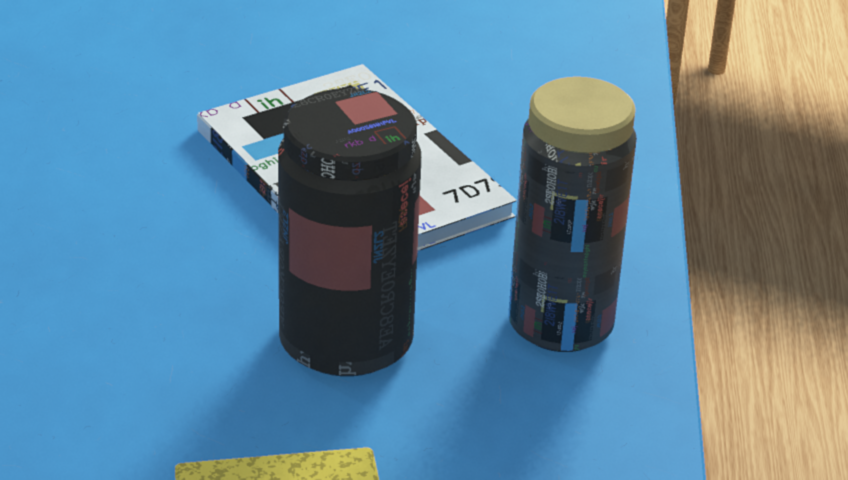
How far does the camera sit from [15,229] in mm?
1220

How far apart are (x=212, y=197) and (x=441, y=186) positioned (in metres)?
0.14

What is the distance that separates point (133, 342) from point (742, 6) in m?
2.36

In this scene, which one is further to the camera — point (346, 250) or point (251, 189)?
point (251, 189)

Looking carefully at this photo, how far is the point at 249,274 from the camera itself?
1.19 m

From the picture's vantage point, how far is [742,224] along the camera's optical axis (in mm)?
2845

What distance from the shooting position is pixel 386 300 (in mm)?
1091

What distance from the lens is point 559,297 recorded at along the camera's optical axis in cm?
111.6

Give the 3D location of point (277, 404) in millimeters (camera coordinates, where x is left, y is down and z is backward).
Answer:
(80, 90, -1100)

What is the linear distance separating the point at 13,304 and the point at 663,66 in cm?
49.5

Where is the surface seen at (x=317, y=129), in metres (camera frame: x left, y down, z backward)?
(0.056, -0.058, -1.053)

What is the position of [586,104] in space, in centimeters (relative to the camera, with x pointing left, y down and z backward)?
(-8.6, -7.2, -107.4)

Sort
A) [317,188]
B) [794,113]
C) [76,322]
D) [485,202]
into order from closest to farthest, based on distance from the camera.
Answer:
[317,188], [76,322], [485,202], [794,113]

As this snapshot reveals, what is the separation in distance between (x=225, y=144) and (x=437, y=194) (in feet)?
0.47

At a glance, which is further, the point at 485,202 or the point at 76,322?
the point at 485,202

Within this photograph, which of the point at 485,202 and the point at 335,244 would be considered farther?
the point at 485,202

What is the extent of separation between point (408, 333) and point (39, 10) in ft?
1.50

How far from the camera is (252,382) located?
3.656ft

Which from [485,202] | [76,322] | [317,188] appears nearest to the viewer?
[317,188]

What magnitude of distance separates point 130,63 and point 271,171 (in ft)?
0.59

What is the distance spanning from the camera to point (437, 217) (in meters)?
1.23

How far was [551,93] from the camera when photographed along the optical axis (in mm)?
1082

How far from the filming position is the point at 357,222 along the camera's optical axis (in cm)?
105.2
